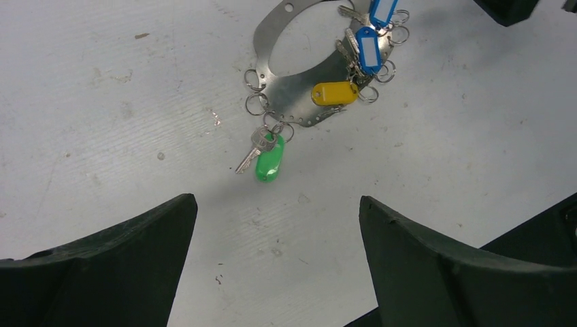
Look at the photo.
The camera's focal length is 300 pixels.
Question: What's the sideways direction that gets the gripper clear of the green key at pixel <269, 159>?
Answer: right

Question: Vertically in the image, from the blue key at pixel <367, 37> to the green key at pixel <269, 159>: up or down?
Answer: down

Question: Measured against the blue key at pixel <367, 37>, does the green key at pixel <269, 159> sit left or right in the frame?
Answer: left

